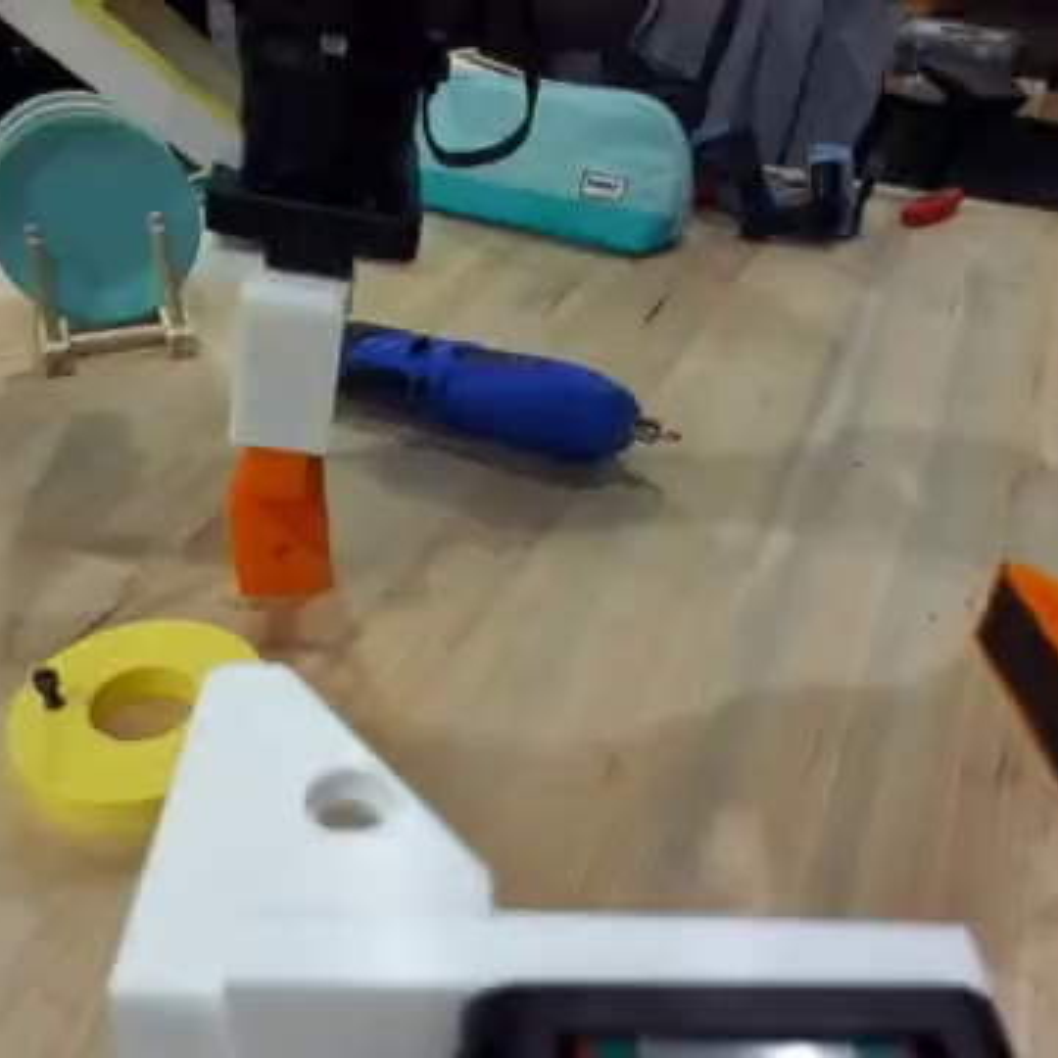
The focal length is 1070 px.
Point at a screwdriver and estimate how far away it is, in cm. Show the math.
Pixel: (524, 401)
Endpoints: (499, 443), (517, 354)
Span in the image = sqrt((517 - 499)^2 + (443 - 354)^2) = 91 px
Actual span: about 4.5 cm
Distance = focal length * actual span / span in the image = 1070 * 4.5 / 91 = 52.9 cm
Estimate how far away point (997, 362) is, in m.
0.64
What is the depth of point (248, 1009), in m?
0.10
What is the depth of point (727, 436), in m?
0.56
